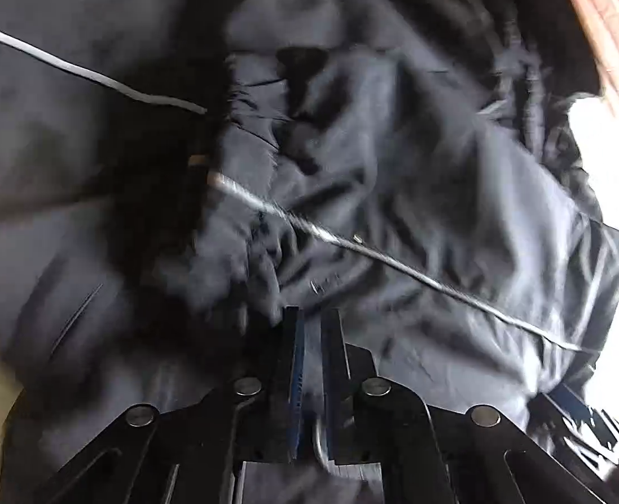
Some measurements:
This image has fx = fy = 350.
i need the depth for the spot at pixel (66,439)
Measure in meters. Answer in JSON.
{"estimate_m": 0.101}
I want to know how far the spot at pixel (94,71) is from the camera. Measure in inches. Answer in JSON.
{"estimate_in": 4.5}
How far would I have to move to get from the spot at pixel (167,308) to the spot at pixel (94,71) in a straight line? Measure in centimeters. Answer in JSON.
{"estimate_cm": 10.5}
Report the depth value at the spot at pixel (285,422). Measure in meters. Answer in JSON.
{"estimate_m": 0.073}
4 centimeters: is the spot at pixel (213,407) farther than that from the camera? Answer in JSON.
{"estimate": true}
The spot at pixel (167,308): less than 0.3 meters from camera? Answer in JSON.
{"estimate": true}
